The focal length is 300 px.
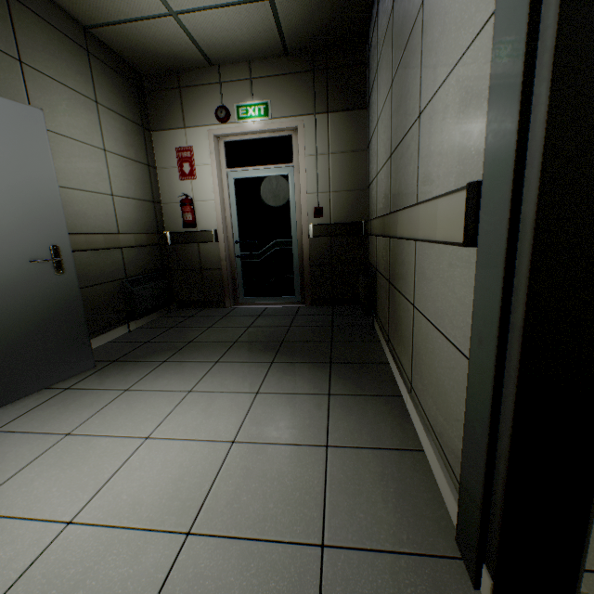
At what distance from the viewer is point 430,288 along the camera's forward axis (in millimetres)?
1376

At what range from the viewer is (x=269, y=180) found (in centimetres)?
432

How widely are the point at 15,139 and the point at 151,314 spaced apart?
247 centimetres

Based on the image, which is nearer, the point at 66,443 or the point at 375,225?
the point at 66,443

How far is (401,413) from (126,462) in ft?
4.93

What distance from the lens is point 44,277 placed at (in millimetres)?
2207

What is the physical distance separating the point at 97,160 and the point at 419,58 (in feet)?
10.9

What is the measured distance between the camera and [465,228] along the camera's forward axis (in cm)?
88

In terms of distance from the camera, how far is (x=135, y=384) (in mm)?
2289

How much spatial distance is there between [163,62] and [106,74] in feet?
2.49

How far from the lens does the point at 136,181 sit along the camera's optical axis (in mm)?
3898

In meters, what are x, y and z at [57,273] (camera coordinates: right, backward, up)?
(-1.84, -2.27, 0.18)

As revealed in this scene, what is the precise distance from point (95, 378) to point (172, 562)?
1.90 metres

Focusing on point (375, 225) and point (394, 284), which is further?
point (375, 225)

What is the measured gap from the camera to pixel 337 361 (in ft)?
8.25

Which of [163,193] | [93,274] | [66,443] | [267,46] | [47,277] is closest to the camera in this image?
[66,443]

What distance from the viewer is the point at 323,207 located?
163 inches

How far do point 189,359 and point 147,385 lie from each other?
1.60 feet

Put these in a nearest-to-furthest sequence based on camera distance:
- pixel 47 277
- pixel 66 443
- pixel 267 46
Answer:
pixel 66 443
pixel 47 277
pixel 267 46

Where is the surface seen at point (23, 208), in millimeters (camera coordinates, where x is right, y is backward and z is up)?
(-1914, -2080, 621)

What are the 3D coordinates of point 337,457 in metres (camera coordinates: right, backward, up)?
(0.20, -1.45, -0.78)

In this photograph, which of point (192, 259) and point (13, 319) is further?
point (192, 259)

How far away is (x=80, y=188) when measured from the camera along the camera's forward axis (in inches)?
119
